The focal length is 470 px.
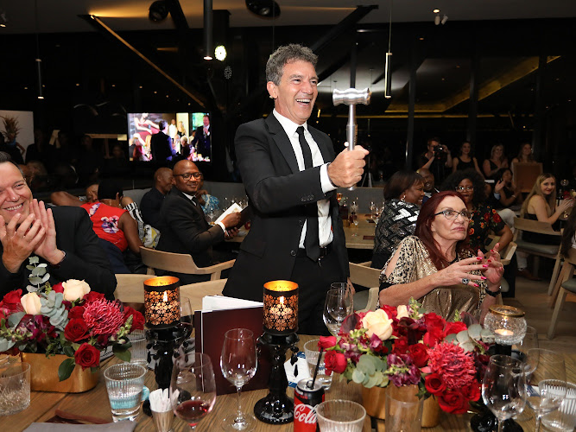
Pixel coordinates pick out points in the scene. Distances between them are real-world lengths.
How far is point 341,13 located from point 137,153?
14.6 feet

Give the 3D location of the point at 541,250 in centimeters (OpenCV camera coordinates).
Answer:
(289, 39, 533)

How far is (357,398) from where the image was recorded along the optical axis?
136 centimetres

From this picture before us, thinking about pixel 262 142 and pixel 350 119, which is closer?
pixel 350 119

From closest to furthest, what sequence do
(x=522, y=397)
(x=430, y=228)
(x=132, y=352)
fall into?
(x=522, y=397)
(x=132, y=352)
(x=430, y=228)

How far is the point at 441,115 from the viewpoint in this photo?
8279 millimetres

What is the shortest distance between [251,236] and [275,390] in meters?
0.79

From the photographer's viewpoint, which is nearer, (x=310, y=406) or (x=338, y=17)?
(x=310, y=406)

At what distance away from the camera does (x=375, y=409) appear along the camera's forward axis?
127 cm

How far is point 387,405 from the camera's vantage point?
1.04 m

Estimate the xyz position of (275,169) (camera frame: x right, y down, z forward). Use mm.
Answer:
(-48, -187, 1907)

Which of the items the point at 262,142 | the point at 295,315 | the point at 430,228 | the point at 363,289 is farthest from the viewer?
the point at 363,289

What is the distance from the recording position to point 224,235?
3819 mm

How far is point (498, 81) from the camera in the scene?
324 inches

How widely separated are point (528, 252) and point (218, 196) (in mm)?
4140

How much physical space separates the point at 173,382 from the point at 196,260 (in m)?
2.78

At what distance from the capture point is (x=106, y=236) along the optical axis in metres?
3.74

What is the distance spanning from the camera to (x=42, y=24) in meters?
8.54

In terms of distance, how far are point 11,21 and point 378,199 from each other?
7131mm

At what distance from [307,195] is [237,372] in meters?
0.63

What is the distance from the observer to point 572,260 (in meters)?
3.78

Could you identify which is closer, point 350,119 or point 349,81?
point 350,119

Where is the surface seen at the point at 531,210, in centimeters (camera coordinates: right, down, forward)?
(293, -7, 563)
